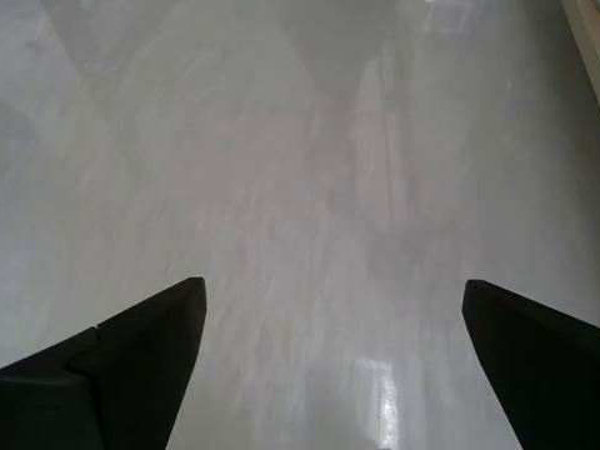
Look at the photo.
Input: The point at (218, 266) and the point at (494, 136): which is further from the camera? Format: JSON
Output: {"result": "point at (494, 136)"}
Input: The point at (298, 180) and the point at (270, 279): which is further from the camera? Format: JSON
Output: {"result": "point at (298, 180)"}
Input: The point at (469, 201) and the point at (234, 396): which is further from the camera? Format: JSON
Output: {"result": "point at (469, 201)"}
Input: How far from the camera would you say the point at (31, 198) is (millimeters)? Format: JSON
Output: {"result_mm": 251}
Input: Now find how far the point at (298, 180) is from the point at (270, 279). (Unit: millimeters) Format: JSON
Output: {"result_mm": 72}
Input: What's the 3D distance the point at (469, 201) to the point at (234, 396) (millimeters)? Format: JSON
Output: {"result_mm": 187}
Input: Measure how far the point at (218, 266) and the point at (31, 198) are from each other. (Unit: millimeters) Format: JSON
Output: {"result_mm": 128}
